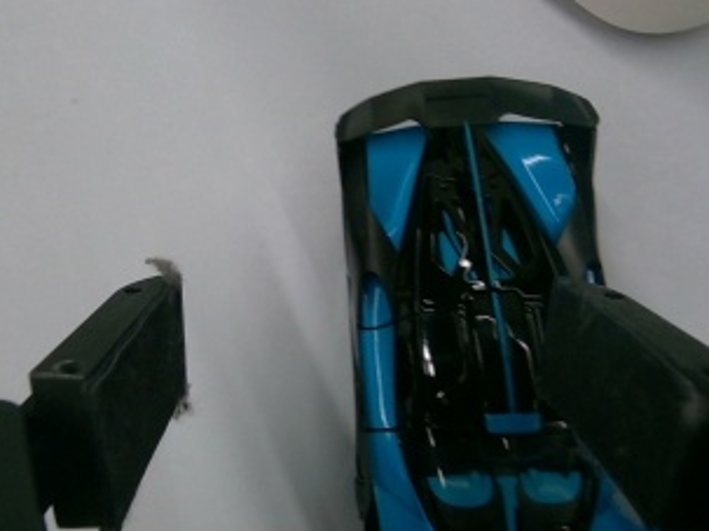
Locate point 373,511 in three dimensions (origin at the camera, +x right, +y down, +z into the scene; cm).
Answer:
(0.4, 5.6, 11.7)

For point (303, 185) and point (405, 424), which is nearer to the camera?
point (405, 424)

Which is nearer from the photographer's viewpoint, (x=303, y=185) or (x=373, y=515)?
(x=373, y=515)

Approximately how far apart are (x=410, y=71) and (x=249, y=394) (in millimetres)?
120

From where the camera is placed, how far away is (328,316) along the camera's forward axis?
151 millimetres

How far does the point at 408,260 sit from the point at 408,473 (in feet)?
0.17

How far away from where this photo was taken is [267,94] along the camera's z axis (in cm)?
17.6

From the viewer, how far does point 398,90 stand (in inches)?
5.56

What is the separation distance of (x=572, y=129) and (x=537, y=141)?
0.01 meters

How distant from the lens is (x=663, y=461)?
2.74 inches

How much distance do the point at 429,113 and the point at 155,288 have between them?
0.294 feet

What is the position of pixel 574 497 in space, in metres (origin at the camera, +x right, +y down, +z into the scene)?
(0.048, 0.051, 0.116)

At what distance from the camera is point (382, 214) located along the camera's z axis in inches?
5.22

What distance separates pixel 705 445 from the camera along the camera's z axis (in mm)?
66

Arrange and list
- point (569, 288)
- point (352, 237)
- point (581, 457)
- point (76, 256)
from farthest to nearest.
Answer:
1. point (76, 256)
2. point (352, 237)
3. point (581, 457)
4. point (569, 288)

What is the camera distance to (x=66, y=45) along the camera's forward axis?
7.19 inches

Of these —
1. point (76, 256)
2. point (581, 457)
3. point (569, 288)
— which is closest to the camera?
point (569, 288)

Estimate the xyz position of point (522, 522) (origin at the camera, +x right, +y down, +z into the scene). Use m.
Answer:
(0.037, 0.056, 0.114)

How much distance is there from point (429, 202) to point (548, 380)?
5.5 cm

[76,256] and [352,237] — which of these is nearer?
[352,237]

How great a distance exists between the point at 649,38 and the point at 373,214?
12.7 centimetres

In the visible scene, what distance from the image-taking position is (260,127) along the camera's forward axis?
171mm

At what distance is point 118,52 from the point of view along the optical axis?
182 millimetres
